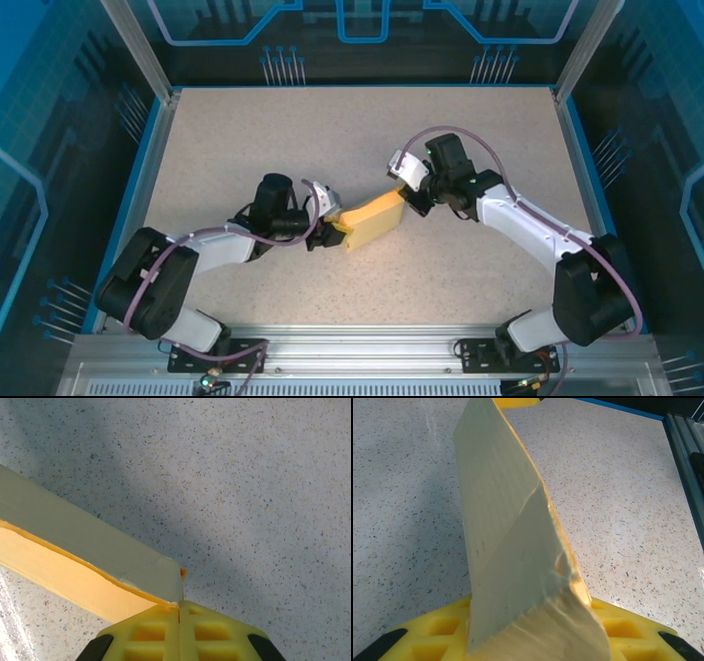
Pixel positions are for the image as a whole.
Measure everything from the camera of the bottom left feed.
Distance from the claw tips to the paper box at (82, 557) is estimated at 4.6 centimetres.
